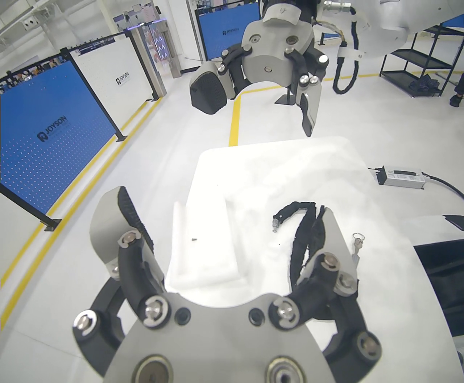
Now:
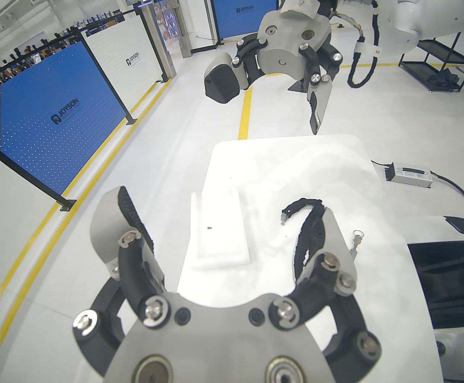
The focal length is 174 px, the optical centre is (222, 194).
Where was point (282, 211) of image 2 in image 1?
[274, 216]
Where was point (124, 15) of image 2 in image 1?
[115, 37]
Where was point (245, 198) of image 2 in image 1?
[234, 206]
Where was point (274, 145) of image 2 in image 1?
[262, 150]
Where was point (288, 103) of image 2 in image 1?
[275, 116]
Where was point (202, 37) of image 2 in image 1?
[191, 58]
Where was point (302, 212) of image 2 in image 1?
[295, 217]
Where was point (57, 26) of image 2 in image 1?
[51, 50]
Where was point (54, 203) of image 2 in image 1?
[38, 223]
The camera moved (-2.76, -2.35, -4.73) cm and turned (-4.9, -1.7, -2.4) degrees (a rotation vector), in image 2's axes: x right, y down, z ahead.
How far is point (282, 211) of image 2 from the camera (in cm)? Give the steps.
Match in image 1: (274, 216)
Lens distortion: small
With the camera's turn undone = (274, 216) rotated by (4.9, 1.7, 2.4) degrees = (279, 203)
Shift in y = 203 - 211 = -8 px, too small to triangulate
Estimated depth: about 53.6 cm
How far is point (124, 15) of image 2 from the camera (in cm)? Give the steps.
Match in image 1: (115, 37)
Lens distortion: too large to triangulate
Estimated depth: about 230.2 cm
